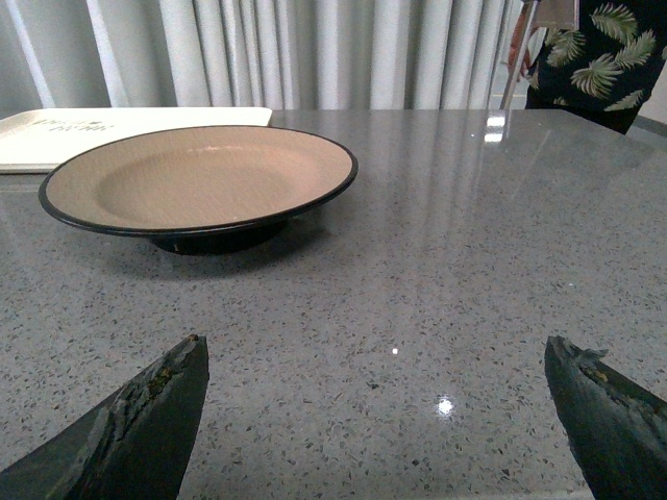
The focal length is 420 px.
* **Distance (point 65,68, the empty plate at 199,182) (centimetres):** 52.3
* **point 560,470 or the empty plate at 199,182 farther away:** empty plate at 199,182
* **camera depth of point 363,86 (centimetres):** 73.0
